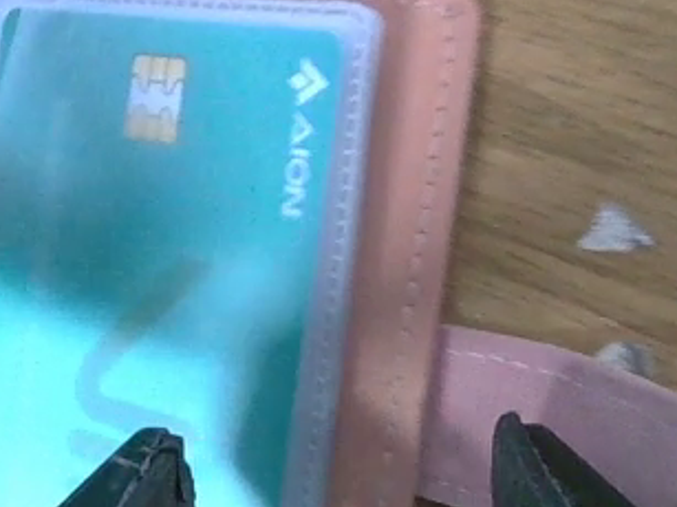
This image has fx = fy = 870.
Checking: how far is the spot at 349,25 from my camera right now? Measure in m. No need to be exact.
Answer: 0.10 metres
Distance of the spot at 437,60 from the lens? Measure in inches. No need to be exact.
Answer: 4 inches
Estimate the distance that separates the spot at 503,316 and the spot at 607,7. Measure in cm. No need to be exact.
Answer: 4 centimetres
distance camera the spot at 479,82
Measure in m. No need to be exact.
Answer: 0.10 metres
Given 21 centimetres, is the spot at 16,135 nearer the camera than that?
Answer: Yes
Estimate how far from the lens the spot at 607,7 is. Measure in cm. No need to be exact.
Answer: 10 centimetres
